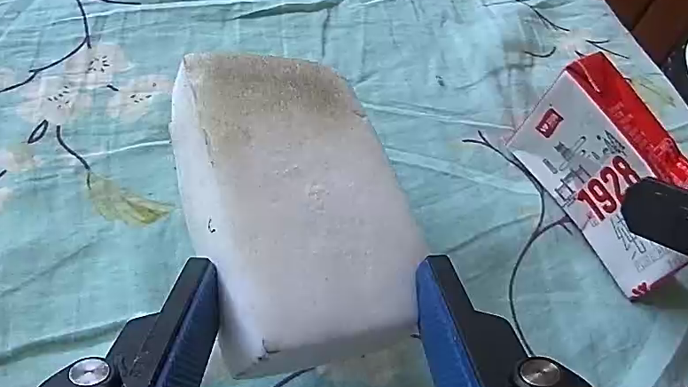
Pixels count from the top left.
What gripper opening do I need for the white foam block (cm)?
5.2 centimetres
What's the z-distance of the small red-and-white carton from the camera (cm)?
18.4 centimetres
